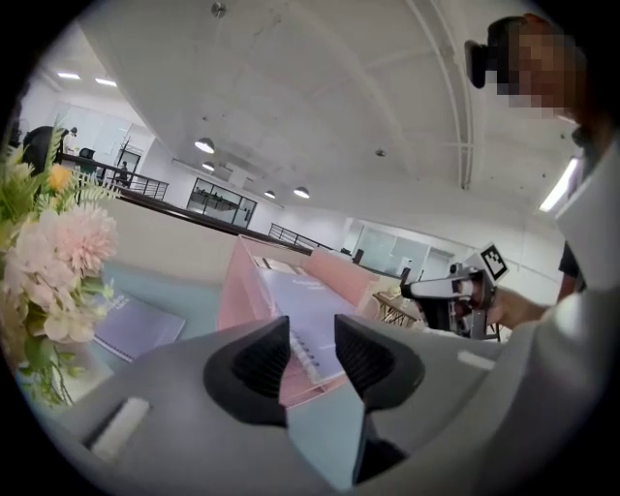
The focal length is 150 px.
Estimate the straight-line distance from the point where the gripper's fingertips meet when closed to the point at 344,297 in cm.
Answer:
27.1

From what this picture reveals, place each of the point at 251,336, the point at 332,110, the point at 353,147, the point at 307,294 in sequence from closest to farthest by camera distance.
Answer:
the point at 251,336, the point at 307,294, the point at 332,110, the point at 353,147

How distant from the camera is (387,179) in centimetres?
353.5

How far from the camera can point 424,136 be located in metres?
1.912

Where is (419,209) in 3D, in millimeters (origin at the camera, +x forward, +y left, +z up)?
(2946, -2555, 844)

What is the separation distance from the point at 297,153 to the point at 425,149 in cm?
335.9

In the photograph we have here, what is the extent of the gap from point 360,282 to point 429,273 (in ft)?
18.850

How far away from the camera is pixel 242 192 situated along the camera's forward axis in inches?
224.70

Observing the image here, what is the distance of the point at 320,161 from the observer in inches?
159.31

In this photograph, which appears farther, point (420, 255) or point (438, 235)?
point (420, 255)

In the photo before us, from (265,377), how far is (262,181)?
6796 millimetres

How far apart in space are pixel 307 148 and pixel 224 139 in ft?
9.631

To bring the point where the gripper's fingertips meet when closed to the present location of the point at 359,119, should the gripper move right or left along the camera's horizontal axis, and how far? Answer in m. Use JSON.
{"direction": "right", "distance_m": 0.921}

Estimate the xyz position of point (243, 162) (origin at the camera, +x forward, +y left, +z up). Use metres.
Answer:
(5.099, 2.747, 3.350)

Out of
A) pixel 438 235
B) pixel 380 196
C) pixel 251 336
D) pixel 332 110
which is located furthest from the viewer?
pixel 380 196

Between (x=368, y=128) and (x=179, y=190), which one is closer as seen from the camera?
(x=368, y=128)

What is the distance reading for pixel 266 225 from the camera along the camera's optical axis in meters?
5.987

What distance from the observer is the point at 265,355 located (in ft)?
0.216

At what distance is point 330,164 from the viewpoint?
4.015 meters

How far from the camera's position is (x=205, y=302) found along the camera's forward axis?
0.427m

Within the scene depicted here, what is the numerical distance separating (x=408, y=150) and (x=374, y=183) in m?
1.367

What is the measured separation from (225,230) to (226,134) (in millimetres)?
5090

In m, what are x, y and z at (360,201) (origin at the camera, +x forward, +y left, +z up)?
(4.006, -1.413, 1.255)

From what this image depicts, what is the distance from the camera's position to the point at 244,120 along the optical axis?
2.916m

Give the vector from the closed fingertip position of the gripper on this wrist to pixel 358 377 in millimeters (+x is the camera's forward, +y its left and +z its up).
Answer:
(-47, -18, -21)

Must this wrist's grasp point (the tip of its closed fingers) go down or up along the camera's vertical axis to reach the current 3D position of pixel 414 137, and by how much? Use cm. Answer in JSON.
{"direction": "up", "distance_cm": 212.7}

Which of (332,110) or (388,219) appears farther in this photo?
(388,219)
